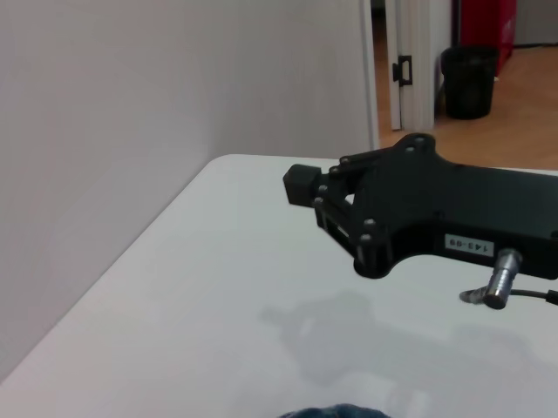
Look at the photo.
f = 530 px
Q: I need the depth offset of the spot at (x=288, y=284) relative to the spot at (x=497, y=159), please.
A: -58.0 inches
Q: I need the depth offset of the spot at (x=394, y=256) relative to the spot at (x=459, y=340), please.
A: -5.9 inches
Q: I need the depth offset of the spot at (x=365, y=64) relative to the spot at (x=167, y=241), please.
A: 28.8 inches
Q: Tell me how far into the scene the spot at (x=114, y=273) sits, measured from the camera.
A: 21.1 inches
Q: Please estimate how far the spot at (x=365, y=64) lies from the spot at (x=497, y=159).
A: 35.2 inches
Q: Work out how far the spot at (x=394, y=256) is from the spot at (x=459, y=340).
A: 7.3 inches
